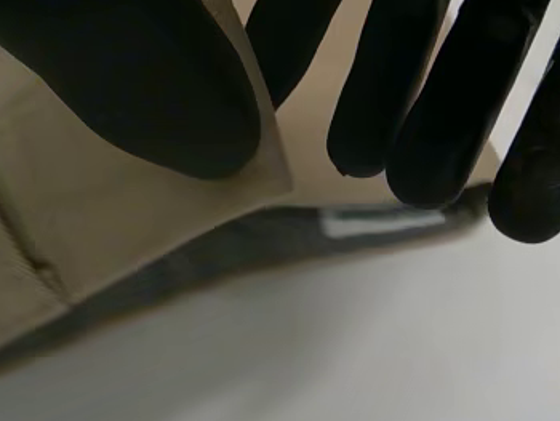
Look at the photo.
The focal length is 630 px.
Question: Pixel (x=125, y=404): less than 30 cm from camera?
Answer: Yep

Question: Along the viewing direction, how far away is pixel (x=554, y=335), in centimeters? Roughly is fine. Number only.
Answer: 32

Question: If I'm looking through this camera, how far away is pixel (x=356, y=349), in centimeters? Roughly is fine. Number only.
Answer: 25

Question: How far does the camera sit from pixel (x=327, y=322), in centimeters? Roughly is fine. Number only.
Answer: 25

Question: checking depth order, pixel (x=282, y=415) or pixel (x=432, y=260) nearer the camera?
Answer: pixel (x=282, y=415)

Question: What's the depth of pixel (x=516, y=368) in this frame, in centimeters? Roughly is fine. Number only.
Answer: 29

Question: How far apart, point to point, are pixel (x=432, y=260) and pixel (x=356, y=349), in centimeters? Roughly is fine. Number only.
Answer: 7

